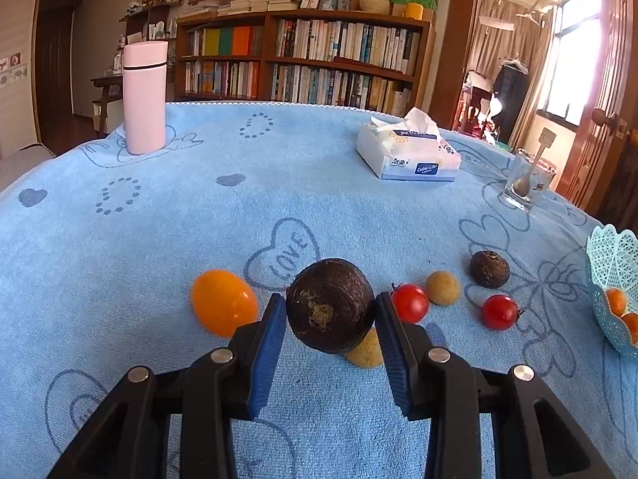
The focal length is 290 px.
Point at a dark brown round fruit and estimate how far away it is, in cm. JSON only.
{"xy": [329, 299], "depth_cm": 11.3}
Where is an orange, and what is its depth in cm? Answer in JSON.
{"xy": [224, 303], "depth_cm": 14.7}
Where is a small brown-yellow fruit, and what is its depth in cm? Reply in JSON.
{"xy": [444, 289], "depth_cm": 19.4}
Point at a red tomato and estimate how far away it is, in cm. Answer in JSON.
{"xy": [409, 299], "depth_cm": 17.8}
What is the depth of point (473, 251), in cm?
25.8
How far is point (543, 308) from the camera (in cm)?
20.3
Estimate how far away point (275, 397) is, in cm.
13.2
